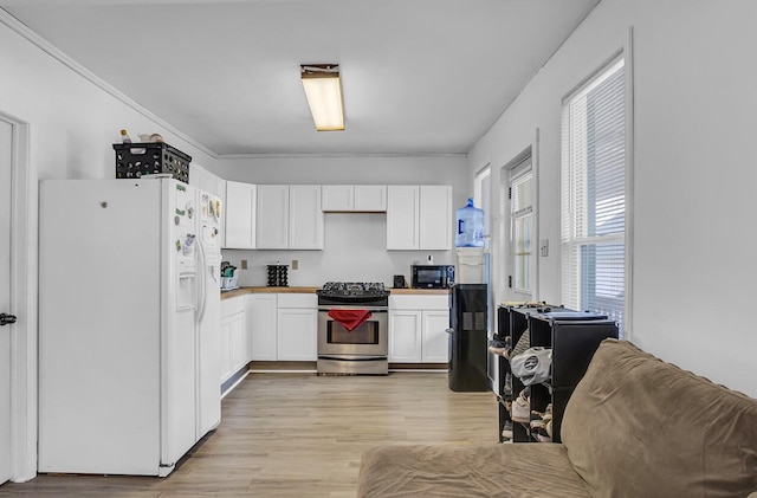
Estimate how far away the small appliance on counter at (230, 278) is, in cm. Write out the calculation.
Edges: (229, 261), (229, 291)
True size ≈ 32.9 cm
Apparent size = 291 − 261 = 30 px
Focal length ≈ 500 px
Depth = focal length × true size ÷ apparent size = 500 × 32.9 ÷ 30 = 548.3 cm
